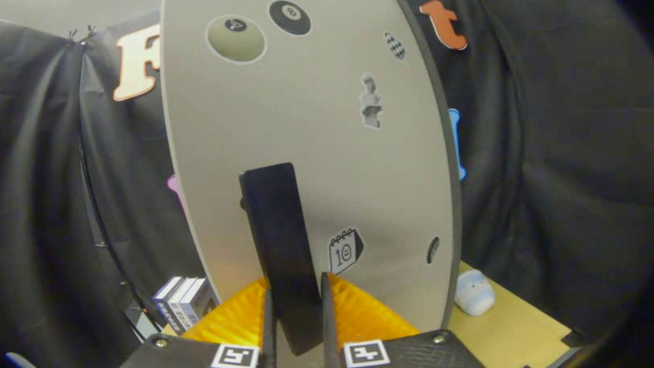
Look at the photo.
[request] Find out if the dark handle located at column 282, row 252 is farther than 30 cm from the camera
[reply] no
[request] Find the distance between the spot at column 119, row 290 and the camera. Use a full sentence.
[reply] In this image, the depth of the spot at column 119, row 290 is roughly 62.9 cm.
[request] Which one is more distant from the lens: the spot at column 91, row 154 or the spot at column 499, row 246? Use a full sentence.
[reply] From the camera's viewpoint, the farther of the spot at column 91, row 154 and the spot at column 499, row 246 is the spot at column 499, row 246.
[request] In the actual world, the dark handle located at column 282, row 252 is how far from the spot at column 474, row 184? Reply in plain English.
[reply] Straight-line distance, the dark handle located at column 282, row 252 to the spot at column 474, row 184: 95.4 cm.
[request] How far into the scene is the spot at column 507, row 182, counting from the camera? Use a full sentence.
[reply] The distance from the camera to the spot at column 507, row 182 comes out to 90.2 cm.
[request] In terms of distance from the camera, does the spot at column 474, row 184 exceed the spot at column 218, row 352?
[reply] yes
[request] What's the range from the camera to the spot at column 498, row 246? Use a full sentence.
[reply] The spot at column 498, row 246 is at a depth of 97.7 cm.
